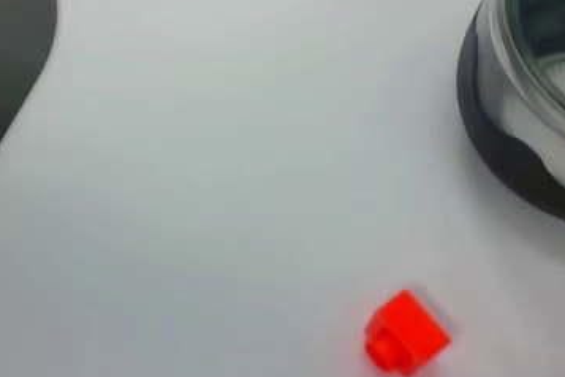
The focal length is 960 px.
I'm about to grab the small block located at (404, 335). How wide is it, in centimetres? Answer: about 1.8 centimetres
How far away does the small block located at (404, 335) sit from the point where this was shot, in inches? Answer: about 8.4 inches
